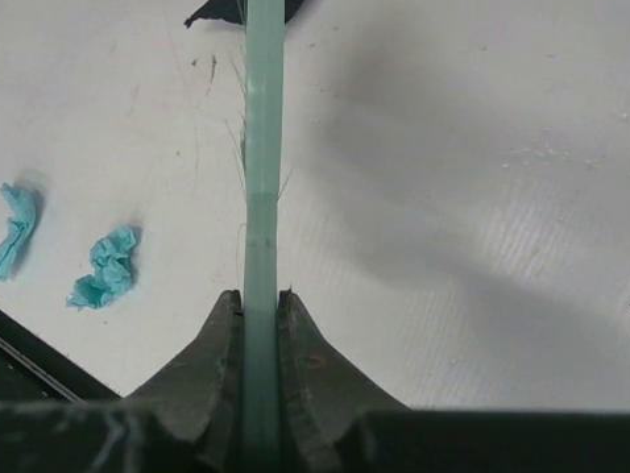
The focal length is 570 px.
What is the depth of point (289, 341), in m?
0.104
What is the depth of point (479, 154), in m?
0.285
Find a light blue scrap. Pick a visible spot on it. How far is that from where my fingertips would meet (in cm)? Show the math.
Where the fingertips would meet: pixel (263, 305), depth ≈ 14.9 cm
Light blue scrap: pixel (98, 287), depth ≈ 39.4 cm
Ahead = object depth - fingertip depth = 39.4 - 14.9 = 24.5 cm
Right of the fingertips ≈ -11.7 cm
Down from the fingertips ≈ 1.8 cm
Distance = √(ahead² + right² + down²) = √(24.5² + (-11.7)² + 1.8²) = 27.2 cm
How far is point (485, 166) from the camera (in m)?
0.282
